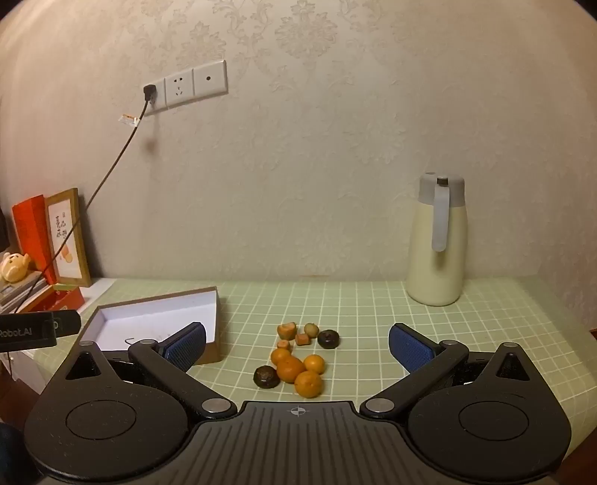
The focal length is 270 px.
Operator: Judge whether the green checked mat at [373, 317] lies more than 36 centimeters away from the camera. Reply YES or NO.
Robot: YES.
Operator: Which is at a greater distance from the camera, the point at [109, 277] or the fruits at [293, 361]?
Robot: Farther: the point at [109, 277]
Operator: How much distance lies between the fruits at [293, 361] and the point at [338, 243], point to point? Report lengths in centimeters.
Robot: I'd say 35.2 centimeters.
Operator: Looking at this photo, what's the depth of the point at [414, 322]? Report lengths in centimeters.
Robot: 51.3 centimeters or so.
